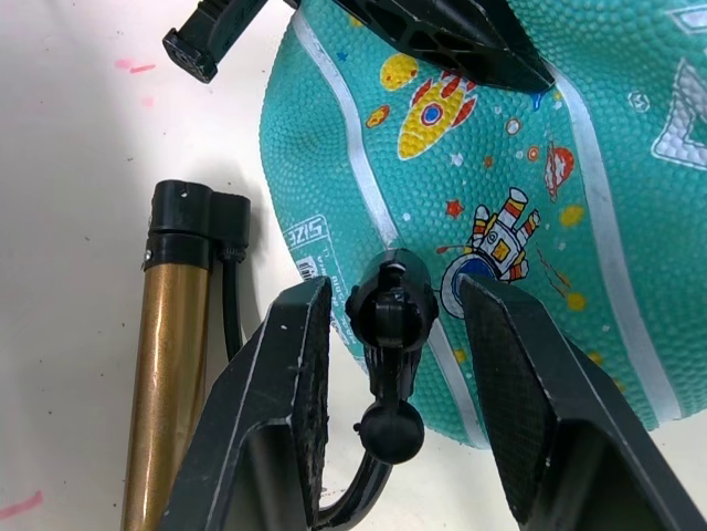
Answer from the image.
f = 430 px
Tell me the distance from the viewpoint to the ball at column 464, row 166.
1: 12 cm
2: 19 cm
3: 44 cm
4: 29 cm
1
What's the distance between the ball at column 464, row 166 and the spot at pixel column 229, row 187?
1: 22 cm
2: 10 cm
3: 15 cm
3
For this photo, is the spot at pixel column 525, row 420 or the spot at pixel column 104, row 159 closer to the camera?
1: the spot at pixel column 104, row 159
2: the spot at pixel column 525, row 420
2
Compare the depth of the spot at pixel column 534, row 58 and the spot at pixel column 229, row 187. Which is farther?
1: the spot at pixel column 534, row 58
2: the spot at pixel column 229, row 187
2
